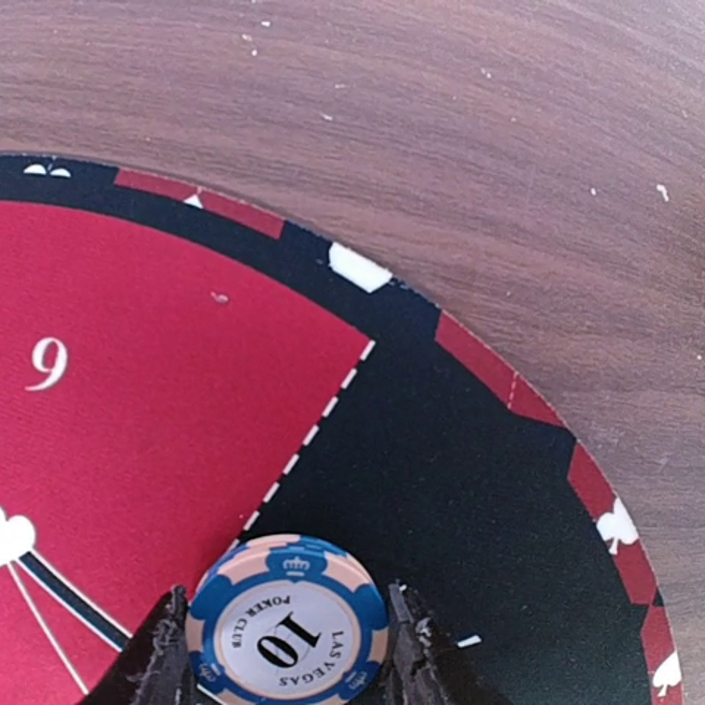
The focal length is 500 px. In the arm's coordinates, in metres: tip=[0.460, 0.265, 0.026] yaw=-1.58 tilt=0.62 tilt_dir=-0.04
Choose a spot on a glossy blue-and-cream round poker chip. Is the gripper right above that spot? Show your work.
Glossy blue-and-cream round poker chip: at (287, 617)
Going straight down, the gripper lands at: (291, 614)
Error right in the picture: about 0.000 m
Error up in the picture: about 0.002 m
Picture right, in the arm's axes = (cos(yaw), sin(yaw)) = (cos(-1.58), sin(-1.58)) = (-0.009, -1.000)
Picture up, in the arm's axes = (-sin(yaw), cos(yaw)) = (1.000, -0.009)
Move = error right * picture right + error up * picture up = 0.000 * (-0.009, -1.000) + 0.002 * (1.000, -0.009) = (0.002, 0.000) m
Goal = tip + move = (0.460, 0.265) + (0.002, 0.000) = (0.462, 0.265) m
Distance to move = sqrt(0.002^2 + 0.000^2) = 0.002 m
Lined up (within 0.02 m)? 0.002 < 0.02, so yes
